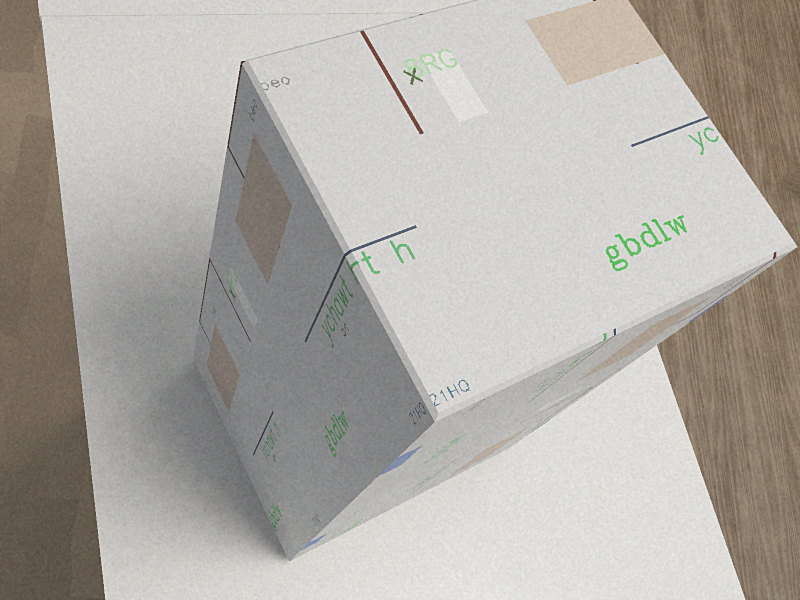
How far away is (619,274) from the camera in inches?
5.59

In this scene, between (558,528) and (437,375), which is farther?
(558,528)

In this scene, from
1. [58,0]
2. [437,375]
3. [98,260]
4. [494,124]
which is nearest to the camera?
[437,375]

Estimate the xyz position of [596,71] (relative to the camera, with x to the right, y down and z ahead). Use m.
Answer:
(0.034, -0.040, 0.158)

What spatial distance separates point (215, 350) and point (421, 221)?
109mm

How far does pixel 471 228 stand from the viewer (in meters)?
0.138

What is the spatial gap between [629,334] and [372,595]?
13.2 centimetres

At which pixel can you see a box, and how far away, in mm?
(454, 245), 136 mm

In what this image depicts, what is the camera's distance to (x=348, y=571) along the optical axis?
24.8 centimetres

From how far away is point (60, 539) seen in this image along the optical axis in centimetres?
66.1

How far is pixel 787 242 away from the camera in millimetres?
154

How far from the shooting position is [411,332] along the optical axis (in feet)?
0.422

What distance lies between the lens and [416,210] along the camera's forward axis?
137 mm

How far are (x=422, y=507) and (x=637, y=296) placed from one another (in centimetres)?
13.8

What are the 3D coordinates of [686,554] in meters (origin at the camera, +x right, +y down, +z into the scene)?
(0.087, 0.078, 0.276)

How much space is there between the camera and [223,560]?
241 millimetres

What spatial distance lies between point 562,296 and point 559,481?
150 mm

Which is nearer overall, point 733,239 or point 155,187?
point 733,239
